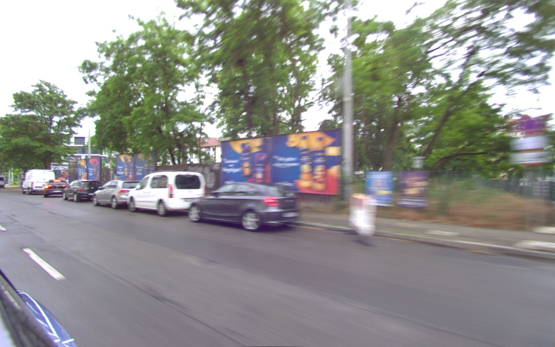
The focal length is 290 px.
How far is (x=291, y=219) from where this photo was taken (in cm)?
820

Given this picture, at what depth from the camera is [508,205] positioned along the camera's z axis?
898cm

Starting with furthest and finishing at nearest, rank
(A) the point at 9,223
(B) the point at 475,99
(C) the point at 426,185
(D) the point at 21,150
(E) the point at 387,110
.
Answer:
(D) the point at 21,150
(E) the point at 387,110
(B) the point at 475,99
(A) the point at 9,223
(C) the point at 426,185

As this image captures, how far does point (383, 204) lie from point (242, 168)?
7389 millimetres

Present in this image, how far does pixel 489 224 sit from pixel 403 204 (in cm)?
351

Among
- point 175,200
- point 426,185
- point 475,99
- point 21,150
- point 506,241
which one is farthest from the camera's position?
point 21,150

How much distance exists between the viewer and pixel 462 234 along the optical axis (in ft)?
24.6

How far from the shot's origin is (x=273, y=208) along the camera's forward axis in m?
7.86

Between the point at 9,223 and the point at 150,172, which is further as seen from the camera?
the point at 150,172

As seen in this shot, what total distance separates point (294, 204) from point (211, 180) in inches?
370

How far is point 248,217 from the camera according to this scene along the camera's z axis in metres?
8.19

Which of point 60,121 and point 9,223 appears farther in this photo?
point 60,121

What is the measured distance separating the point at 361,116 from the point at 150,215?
51.3ft

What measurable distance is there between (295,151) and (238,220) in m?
5.17

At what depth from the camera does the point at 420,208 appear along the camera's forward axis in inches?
365

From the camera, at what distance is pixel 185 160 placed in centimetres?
2359

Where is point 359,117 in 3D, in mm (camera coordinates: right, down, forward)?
(6338, -3922, 21142)

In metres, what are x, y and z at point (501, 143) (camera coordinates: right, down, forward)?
(11.67, -1.44, 14.77)

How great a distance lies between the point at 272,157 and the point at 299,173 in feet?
5.47

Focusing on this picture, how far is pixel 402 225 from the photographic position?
29.6ft

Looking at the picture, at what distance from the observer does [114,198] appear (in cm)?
1440

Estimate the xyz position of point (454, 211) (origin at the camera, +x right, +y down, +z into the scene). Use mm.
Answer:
(5574, 1173, 8875)

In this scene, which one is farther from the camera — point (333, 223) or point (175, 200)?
point (175, 200)
